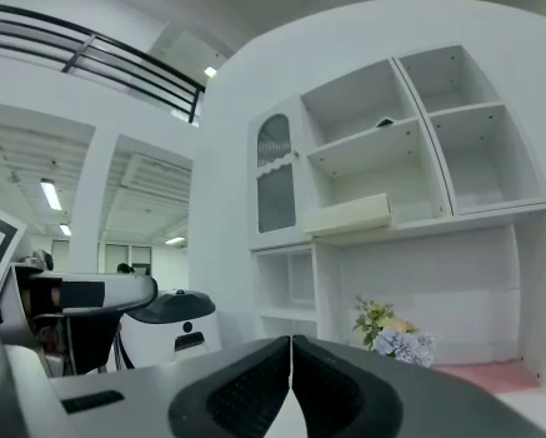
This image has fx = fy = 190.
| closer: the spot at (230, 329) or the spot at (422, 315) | the spot at (422, 315) |
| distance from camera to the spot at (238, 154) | 133.7 cm |
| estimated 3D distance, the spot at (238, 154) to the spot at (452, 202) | 127.5 cm |
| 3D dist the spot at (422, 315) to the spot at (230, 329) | 109.0 cm |
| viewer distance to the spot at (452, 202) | 34.6 cm |
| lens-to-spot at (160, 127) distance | 163.8 cm |
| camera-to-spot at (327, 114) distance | 81.8 cm |
